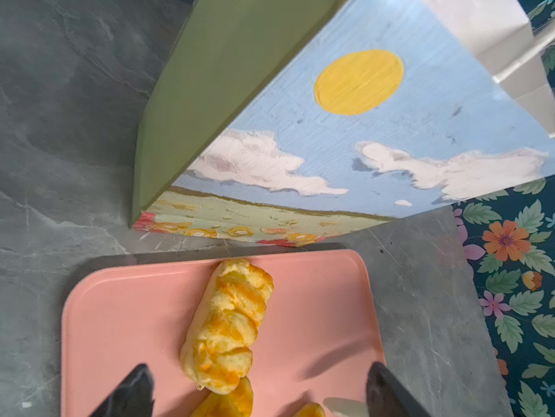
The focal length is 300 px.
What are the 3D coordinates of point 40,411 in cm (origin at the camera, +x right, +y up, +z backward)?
(-17.1, -13.7, -20.1)

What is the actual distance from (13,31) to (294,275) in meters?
0.365

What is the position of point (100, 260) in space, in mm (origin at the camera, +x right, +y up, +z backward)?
(-156, -43, -249)

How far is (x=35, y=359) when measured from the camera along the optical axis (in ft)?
0.679

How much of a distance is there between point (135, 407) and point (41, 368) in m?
0.206

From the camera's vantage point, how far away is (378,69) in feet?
0.321

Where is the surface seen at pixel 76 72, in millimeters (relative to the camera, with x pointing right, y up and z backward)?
(-196, 124, -277)

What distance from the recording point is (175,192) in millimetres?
189

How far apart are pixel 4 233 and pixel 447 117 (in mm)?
297

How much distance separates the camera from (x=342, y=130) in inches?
5.09

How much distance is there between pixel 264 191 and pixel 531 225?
29.52 inches

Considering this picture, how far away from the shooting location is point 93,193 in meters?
0.260

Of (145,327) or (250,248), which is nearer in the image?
(145,327)

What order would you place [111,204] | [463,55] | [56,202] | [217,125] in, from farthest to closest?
[111,204] → [56,202] → [217,125] → [463,55]

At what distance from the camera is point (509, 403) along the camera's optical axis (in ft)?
2.297

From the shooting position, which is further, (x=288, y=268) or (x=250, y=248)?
(x=288, y=268)

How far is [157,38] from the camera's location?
0.345 metres

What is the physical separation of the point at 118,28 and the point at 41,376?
321mm

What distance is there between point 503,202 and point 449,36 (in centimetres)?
79.0

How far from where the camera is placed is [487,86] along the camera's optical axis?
10.9 centimetres

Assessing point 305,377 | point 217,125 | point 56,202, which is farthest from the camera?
point 305,377

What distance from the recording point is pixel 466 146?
0.146m

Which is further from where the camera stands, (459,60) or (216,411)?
(216,411)
